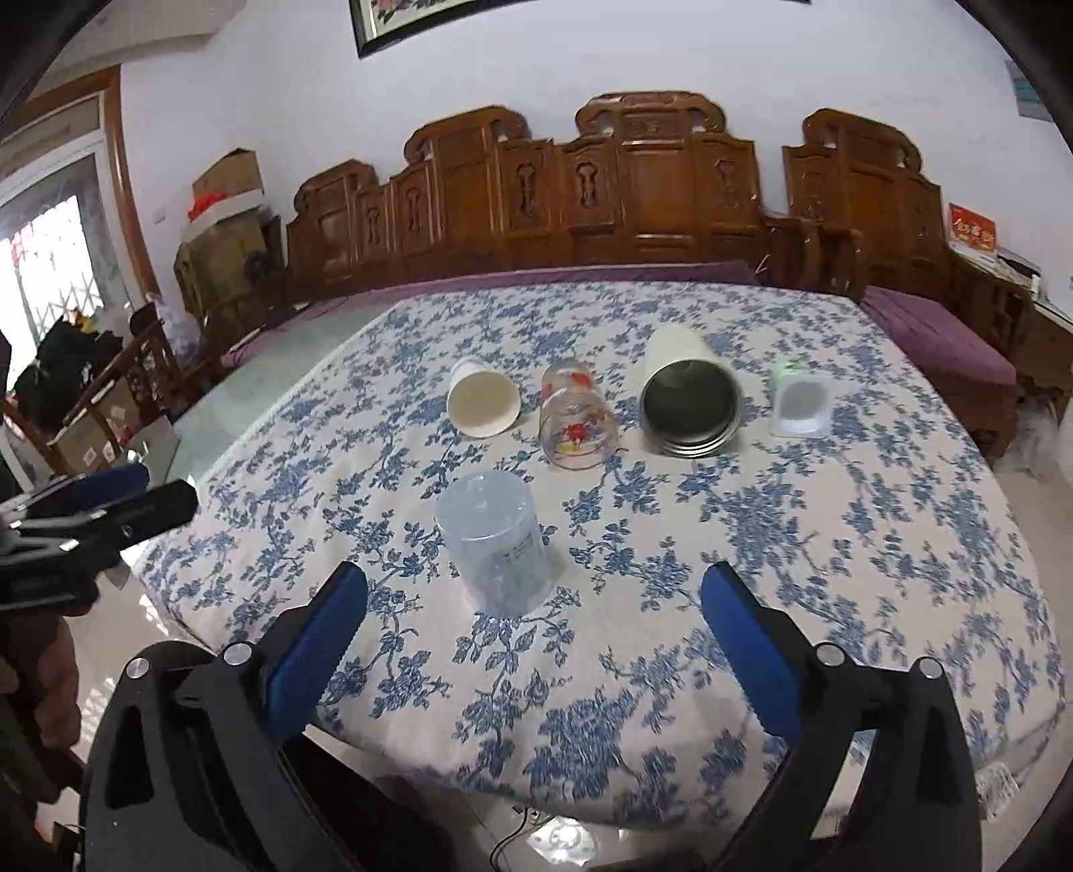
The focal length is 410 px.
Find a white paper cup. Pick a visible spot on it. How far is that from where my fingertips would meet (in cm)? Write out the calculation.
Where the fingertips would meet: at (537, 566), depth ≈ 12.9 cm
White paper cup: at (482, 398), depth ≈ 39.6 cm
Ahead = object depth − fingertip depth = 39.6 − 12.9 = 26.7 cm
Right of the fingertips ≈ -5.1 cm
Down from the fingertips ≈ -8.9 cm
Total distance = √(ahead² + right² + down²) = √(26.7² + (-5.1)² + (-8.9)²) = 28.6 cm
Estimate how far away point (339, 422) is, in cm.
49.1
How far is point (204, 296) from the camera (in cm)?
140.9
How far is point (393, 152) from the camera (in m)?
1.34
